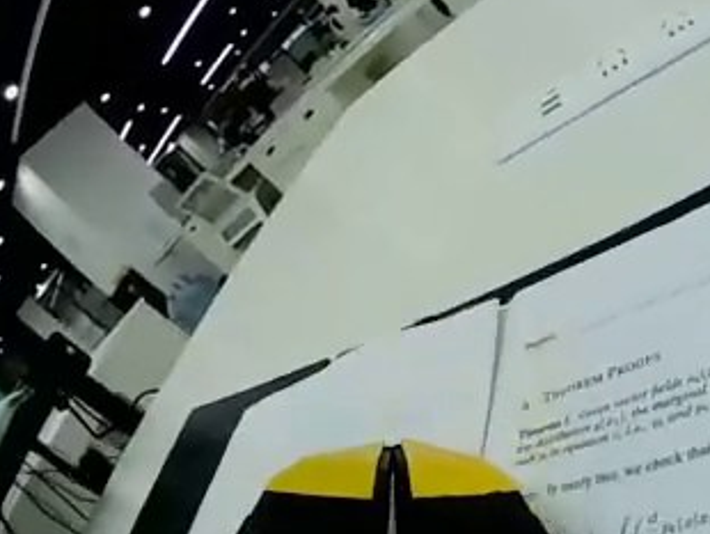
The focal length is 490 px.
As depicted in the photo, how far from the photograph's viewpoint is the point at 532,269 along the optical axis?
18.0 cm

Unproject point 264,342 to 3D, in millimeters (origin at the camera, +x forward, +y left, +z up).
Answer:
(366, 70, -58)

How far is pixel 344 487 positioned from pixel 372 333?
0.519 ft

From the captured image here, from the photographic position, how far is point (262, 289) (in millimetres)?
486

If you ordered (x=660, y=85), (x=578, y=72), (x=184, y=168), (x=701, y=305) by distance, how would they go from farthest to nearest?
(x=184, y=168) > (x=578, y=72) > (x=660, y=85) > (x=701, y=305)

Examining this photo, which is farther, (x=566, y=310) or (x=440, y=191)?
(x=440, y=191)

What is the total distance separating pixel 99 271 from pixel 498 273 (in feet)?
15.322

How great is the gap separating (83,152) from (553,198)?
4.878 meters

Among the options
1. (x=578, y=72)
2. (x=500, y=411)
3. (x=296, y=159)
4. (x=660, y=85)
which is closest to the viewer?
(x=500, y=411)

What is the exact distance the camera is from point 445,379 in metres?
0.167

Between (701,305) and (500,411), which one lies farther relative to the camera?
(500,411)

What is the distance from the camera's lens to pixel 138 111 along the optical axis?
199.73 inches

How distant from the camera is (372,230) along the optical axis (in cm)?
35.3

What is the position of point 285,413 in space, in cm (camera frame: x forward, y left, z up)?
(25.4, 3.8, -8.0)

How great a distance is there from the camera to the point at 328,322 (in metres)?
0.300

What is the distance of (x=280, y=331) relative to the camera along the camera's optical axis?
1.170 feet

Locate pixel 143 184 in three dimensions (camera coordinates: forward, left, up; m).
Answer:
(4.306, 2.046, 0.766)

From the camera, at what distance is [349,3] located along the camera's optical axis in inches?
196.20

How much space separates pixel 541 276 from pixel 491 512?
0.111m

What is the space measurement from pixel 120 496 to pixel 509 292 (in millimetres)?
417

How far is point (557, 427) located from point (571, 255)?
0.074 m

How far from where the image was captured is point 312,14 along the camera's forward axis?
16.504ft

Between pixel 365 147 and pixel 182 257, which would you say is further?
pixel 182 257
